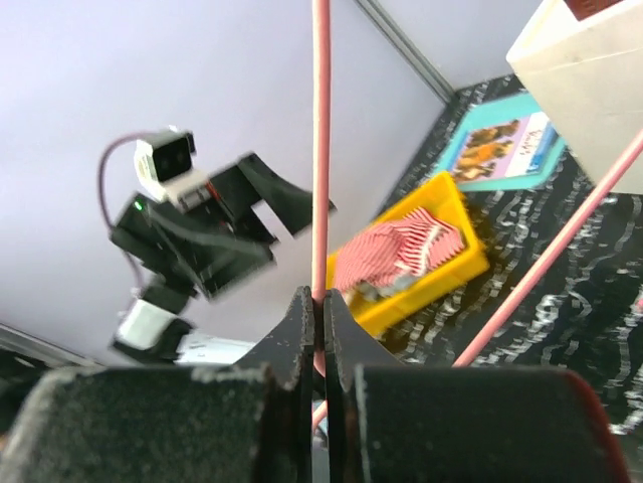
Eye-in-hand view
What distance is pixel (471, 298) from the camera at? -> Roughly 63.7 centimetres.
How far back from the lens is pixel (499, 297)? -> That's 59.5 centimetres.
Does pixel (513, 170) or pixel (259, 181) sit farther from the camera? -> I think pixel (513, 170).
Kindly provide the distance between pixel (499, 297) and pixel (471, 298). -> It's about 5.1 centimetres.
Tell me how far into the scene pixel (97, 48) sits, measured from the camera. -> It's 73.9 centimetres away.
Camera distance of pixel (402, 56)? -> 101.6 centimetres.
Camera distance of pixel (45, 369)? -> Estimated at 75.7 centimetres.
